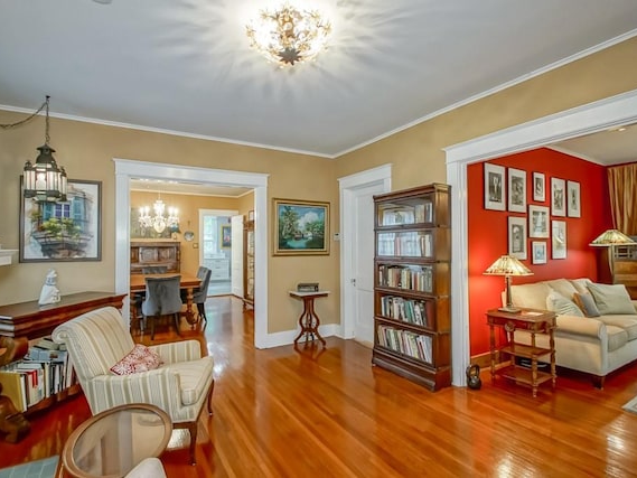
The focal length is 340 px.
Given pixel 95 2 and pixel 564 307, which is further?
pixel 564 307

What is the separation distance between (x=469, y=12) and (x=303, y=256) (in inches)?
140

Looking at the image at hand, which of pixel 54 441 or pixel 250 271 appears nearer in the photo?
pixel 54 441

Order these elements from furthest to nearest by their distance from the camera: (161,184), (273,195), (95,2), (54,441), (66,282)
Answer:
(161,184), (273,195), (66,282), (54,441), (95,2)

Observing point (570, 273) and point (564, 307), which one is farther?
point (570, 273)

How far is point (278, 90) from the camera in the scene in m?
3.00

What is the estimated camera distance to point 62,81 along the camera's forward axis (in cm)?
282

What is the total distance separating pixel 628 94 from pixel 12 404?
4835 mm

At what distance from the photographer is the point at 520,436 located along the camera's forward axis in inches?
96.9

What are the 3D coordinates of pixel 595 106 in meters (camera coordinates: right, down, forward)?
(1.92, -0.92, 2.39)

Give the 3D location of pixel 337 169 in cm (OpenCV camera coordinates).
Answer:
(29, -105, 521)

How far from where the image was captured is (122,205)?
12.5 ft

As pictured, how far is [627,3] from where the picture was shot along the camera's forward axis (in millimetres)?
1945

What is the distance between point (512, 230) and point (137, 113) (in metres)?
4.36

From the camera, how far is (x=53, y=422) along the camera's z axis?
2.75 m

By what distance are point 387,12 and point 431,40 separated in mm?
444

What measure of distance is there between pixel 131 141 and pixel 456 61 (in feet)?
11.1

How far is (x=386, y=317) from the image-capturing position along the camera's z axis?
12.7 ft

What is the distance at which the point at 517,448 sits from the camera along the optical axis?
7.58 feet

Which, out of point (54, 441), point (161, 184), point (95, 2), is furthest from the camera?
point (161, 184)

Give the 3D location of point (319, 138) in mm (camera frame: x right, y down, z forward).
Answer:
(15, -1292, 4414)

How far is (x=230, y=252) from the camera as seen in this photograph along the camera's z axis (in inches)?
412

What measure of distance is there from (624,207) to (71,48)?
23.6ft
